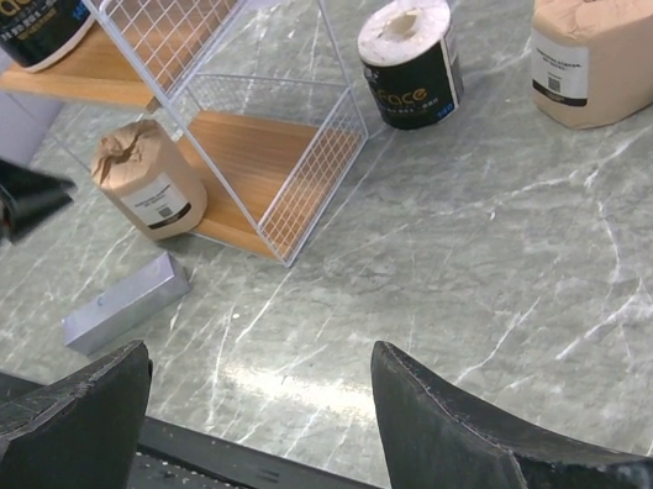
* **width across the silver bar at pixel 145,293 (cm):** 5.7
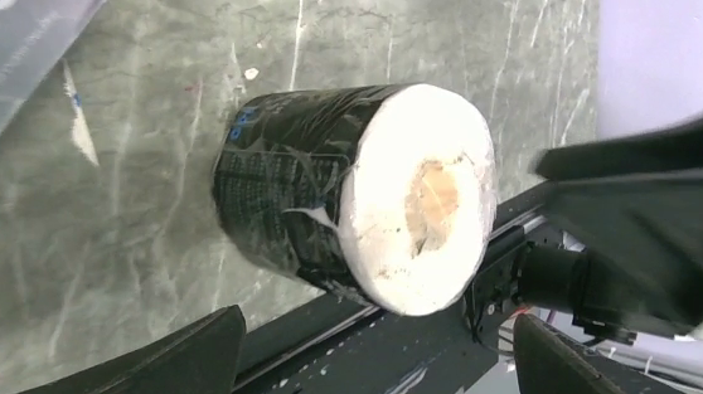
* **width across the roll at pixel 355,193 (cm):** 8.8
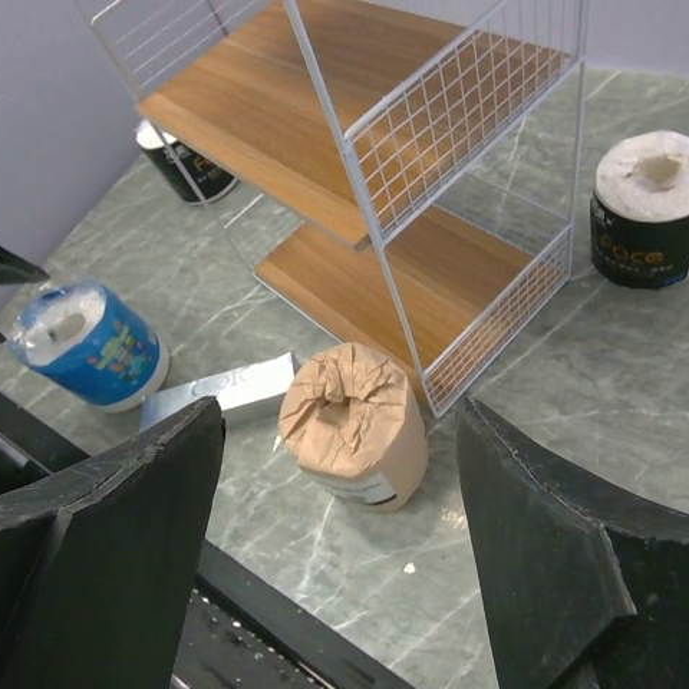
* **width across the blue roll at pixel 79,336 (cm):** 10.7
